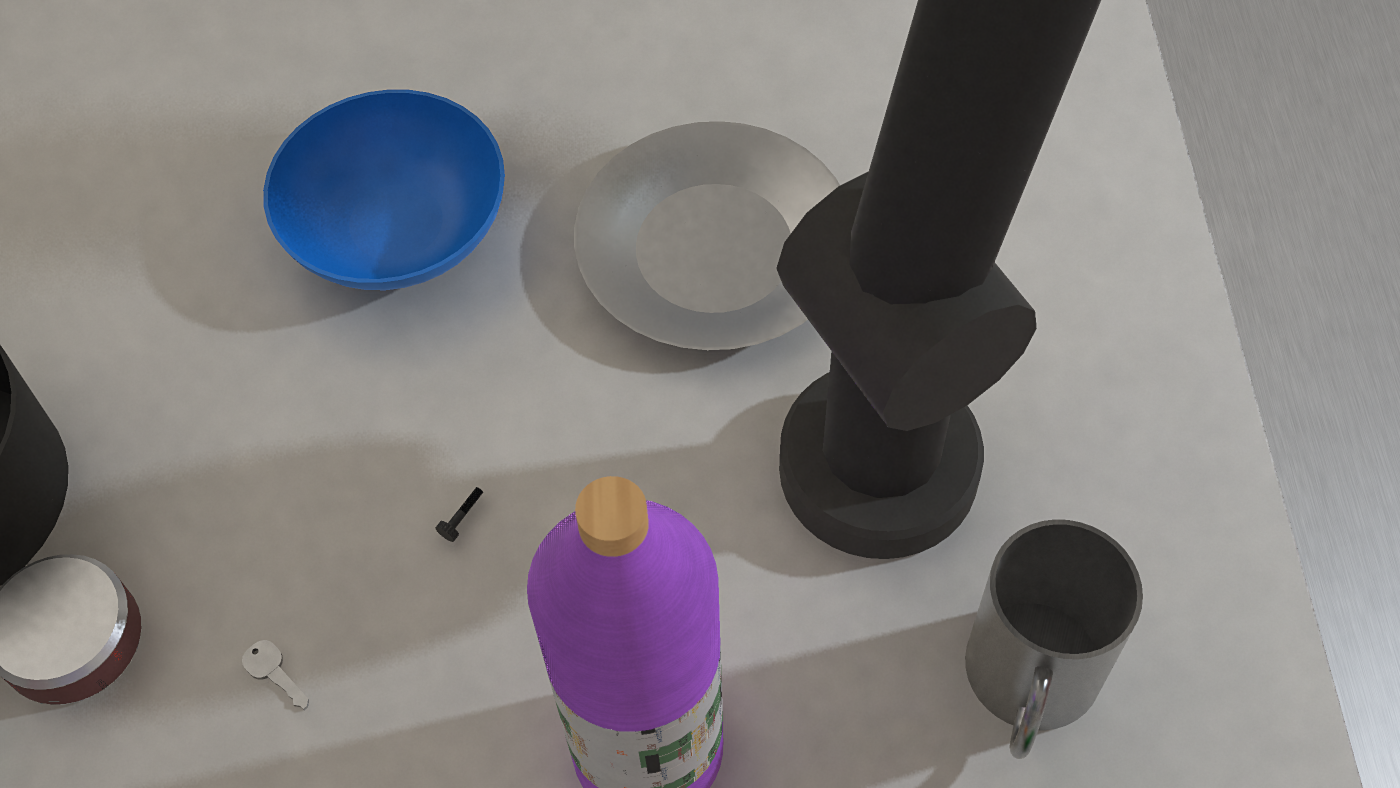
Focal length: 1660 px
Input: how far past the bottle near (631,640) is the bolt near (458,516), depth-wise
I need it in centimetres. Answer in JSON.
Output: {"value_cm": 29.9}
Input: Tell me the distance from the camera to the key near (272,670). I need it in centimetres. Answer in JSON.
Output: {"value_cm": 98.7}
Input: I'd like to know the distance between the plate near (698,233) and the bottle near (631,640). I need it in centimetres. Answer in JSON.
Output: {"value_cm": 46.5}
Input: what's the real distance the surface at (1330,650) to the key near (272,670)
I need it in centimetres. Answer in JSON.
Output: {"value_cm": 113.6}
Input: Report the depth value at the plate near (698,233). I need it in centimetres. Answer in JSON.
Output: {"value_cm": 114.0}
Input: How far does the surface at (646,247) lie from the point of view of this shot? I need it in centimetres. Answer in JSON.
Output: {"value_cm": 113.5}
Input: Work out how far the surface at (837,495) is from the camera's viewpoint. I need it in centimetres. Answer in JSON.
Output: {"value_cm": 100.2}
